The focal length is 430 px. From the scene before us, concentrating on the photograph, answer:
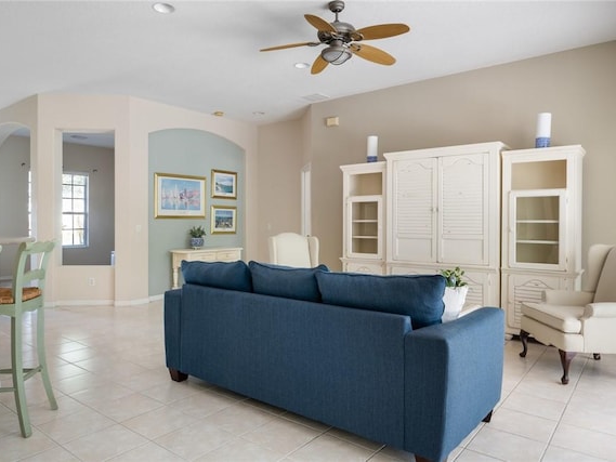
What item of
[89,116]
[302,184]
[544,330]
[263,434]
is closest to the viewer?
[263,434]

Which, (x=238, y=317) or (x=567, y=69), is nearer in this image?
(x=238, y=317)

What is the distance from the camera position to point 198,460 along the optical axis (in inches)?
82.3

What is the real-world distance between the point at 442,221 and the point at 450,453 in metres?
2.77

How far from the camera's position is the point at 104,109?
5.85 metres

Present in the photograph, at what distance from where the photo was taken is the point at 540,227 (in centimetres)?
418

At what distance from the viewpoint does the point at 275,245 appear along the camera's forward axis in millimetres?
4813

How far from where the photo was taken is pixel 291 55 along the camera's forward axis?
444cm

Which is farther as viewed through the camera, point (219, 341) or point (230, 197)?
point (230, 197)

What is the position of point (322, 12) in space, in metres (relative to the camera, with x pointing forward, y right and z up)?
(3.52, 0.12, 1.80)

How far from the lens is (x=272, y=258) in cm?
479

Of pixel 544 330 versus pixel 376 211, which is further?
pixel 376 211

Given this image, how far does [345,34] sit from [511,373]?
2.94 meters

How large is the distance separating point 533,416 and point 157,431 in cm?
222

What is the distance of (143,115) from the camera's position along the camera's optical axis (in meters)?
6.07

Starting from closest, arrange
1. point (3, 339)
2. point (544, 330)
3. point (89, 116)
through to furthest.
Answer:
point (544, 330), point (3, 339), point (89, 116)

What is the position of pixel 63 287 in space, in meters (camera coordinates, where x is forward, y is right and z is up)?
(5.93, -3.41, -0.78)

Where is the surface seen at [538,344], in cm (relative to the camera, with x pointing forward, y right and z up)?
(420, 225, -111)

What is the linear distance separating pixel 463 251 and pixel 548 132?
4.56 ft

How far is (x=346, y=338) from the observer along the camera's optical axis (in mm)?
2225

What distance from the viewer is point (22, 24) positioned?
12.1 feet

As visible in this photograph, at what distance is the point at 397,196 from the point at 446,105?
1295 mm

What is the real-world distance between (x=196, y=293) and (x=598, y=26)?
4113 millimetres
